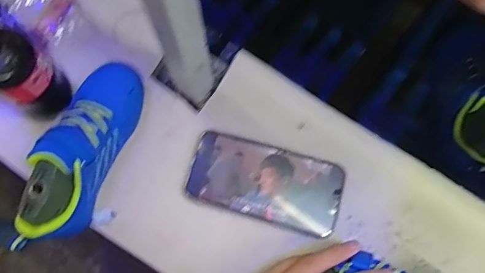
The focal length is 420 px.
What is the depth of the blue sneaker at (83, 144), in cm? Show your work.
Opposite edges: (112, 62), (22, 248)
Real size across the line of sight ~ 21.1 cm
Apparent size = sqrt((112 - 22)**2 + (248 - 62)**2) = 207 px
Distance = focal length * real size / apparent size = 420 * 21.1 / 207 = 42.8 cm
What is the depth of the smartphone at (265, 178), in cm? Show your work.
Opposite edges: (192, 162), (339, 205)
Real size across the line of sight ~ 16.5 cm
Apparent size = sqrt((339 - 192)**2 + (205 - 162)**2) = 153 px
Distance = focal length * real size / apparent size = 420 * 16.5 / 153 = 45.3 cm
